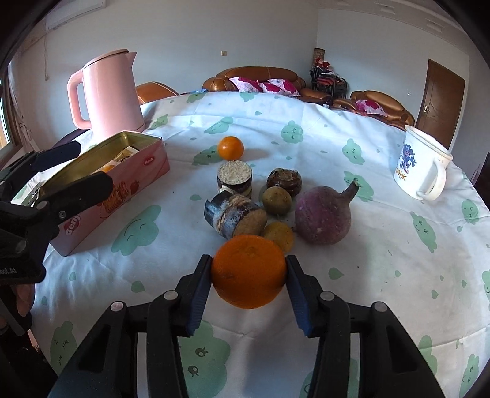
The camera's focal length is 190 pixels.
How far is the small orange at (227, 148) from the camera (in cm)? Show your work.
Actual size ≈ 3.7 cm
Edge pixels: (217, 148), (244, 148)
Size in the image = 244 - 217 = 27 px
Depth = focal length × actual size / size in the image = 190 × 3.7 / 27 = 26.0 cm
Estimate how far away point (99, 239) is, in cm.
15.5
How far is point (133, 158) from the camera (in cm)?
18.7
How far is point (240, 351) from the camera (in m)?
0.096
